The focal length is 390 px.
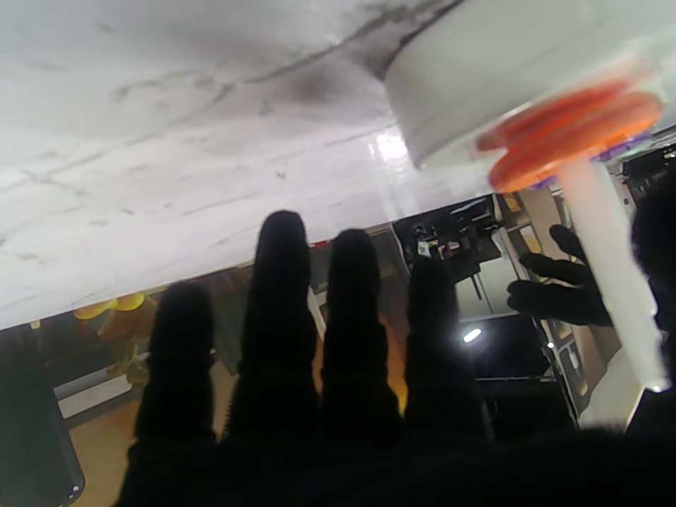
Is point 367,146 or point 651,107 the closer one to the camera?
point 651,107

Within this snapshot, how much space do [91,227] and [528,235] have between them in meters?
1.36

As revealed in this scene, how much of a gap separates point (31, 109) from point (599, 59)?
5.43 inches

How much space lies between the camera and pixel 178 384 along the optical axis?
0.355ft

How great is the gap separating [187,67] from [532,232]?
1.39 m

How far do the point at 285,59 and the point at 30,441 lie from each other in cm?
62.9

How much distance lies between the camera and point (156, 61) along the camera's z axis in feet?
0.31

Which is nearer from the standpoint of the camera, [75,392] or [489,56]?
[489,56]

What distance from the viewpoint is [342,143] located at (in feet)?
0.59

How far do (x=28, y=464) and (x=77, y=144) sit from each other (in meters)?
0.59

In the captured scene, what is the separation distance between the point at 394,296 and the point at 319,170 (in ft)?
2.66

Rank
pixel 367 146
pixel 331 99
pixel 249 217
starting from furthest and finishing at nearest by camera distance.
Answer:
1. pixel 249 217
2. pixel 367 146
3. pixel 331 99

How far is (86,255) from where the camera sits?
0.21 meters

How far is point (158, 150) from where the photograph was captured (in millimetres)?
133

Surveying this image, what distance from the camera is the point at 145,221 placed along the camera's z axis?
18.9cm

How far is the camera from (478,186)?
1.446 feet

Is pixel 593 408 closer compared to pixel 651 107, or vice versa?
pixel 651 107

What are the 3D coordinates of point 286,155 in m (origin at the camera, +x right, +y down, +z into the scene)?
(-0.023, -0.043, 0.171)

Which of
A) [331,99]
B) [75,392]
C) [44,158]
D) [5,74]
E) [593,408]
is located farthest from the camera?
[593,408]

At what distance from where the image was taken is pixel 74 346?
56.4 centimetres

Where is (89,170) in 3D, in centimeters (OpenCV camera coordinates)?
(-8.1, -2.7, 13.0)

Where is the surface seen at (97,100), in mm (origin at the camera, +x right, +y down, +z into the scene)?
(-61, -39, 100)

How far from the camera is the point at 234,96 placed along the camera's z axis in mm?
117
